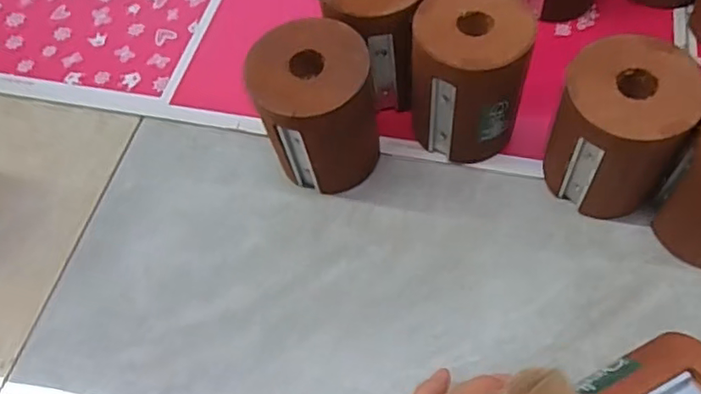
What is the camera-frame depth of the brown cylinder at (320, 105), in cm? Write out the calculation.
Opposite edges: (324, 17), (324, 194)
Real size across the line of sight ~ 12.3 cm
Size in the image = 194 - 17 = 177 px
Focal length ~ 580 px
Depth = focal length * real size / size in the image = 580 * 12.3 / 177 = 40.3 cm
